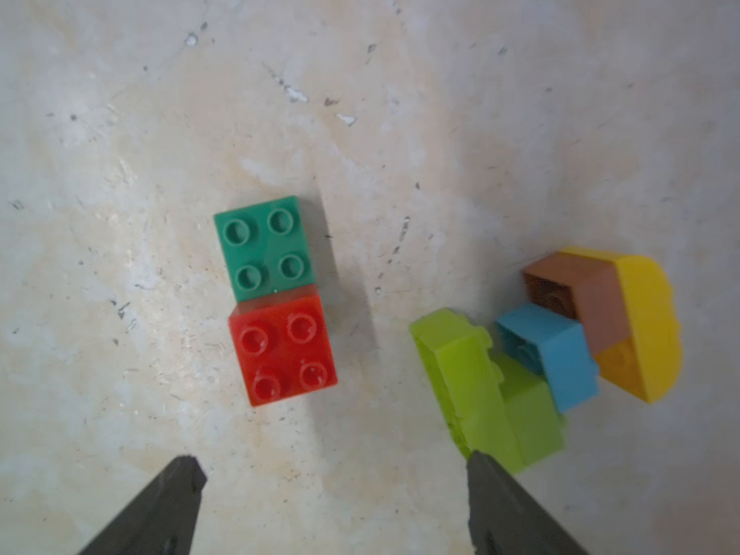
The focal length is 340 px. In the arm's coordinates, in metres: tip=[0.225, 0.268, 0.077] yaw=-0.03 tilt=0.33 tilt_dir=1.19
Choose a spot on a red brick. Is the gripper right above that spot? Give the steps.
Red brick: at (283, 348)
Spot straight below the gripper: (321, 364)
Error right in the image ≈ -0.016 m
Error up in the image ≈ 0.023 m
Image right, in the arm's axes = (cos(yaw), sin(yaw)) = (cos(-0.03), sin(-0.03)) = (1.000, -0.030)
Image up, in the arm's axes = (-sin(yaw), cos(yaw)) = (0.030, 1.000)
Move = error right × image right + error up × image up = -0.016 × (1.000, -0.030) + 0.023 × (0.030, 1.000) = (-0.015, 0.023) m
New position = tip + move = (0.225, 0.268) + (-0.015, 0.023) = (0.210, 0.291) m
Length of the move = √((-0.015)² + 0.023²) = 0.027 m
Lined up (within 0.02 m)? 0.027 ≥ 0.02, so no
